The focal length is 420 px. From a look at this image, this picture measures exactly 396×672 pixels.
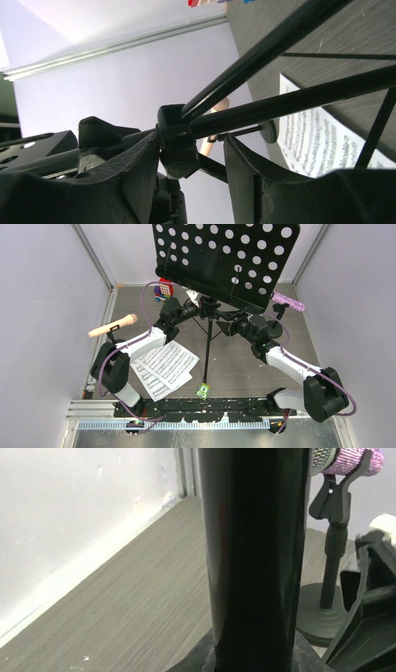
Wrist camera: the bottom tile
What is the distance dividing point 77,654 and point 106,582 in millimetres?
134

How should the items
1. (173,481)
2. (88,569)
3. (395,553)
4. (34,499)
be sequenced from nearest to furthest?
(395,553) → (34,499) → (88,569) → (173,481)

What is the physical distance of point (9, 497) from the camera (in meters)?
0.535

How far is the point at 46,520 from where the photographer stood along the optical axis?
588 mm

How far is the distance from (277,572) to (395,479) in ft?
2.011

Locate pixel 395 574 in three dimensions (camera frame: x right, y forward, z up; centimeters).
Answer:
(9.5, 19.0, -0.7)

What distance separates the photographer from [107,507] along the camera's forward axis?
0.676 meters

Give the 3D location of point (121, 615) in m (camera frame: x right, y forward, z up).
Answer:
(-0.099, 0.576, -0.074)

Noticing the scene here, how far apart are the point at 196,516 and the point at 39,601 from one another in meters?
0.293

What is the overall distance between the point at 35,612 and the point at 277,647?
557 millimetres

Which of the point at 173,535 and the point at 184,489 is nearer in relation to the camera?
the point at 173,535

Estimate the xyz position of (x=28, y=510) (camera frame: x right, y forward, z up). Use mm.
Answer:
(-208, 563, 61)

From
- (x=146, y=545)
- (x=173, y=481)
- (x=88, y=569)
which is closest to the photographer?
(x=88, y=569)

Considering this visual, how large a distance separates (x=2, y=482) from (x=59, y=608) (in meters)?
0.175

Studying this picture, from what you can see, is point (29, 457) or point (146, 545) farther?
point (146, 545)

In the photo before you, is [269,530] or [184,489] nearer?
[269,530]

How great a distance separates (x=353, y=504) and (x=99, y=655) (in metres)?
0.448

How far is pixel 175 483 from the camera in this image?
2.658 ft

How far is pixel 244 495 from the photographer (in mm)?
67

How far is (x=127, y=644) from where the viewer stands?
53.6 centimetres

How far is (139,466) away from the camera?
2.348 feet

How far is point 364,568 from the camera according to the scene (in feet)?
0.677

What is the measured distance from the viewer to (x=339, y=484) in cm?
39.8
